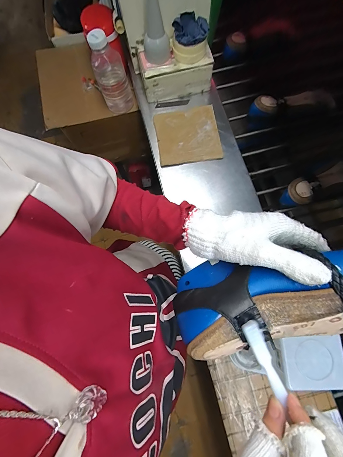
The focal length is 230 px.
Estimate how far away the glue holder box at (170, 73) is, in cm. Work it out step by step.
Opposite edges: (138, 66), (213, 66)
Real size ≈ 21.0 cm
Apparent size = 213 - 138 = 75 px
Distance = focal length · real size / apparent size = 230 · 21.0 / 75 = 64.4 cm
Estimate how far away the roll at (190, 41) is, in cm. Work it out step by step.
Opposite edges: (189, 12), (189, 64)
Real size ≈ 13.2 cm
Apparent size = 64 - 12 = 52 px
Distance = focal length · real size / apparent size = 230 · 13.2 / 52 = 58.4 cm
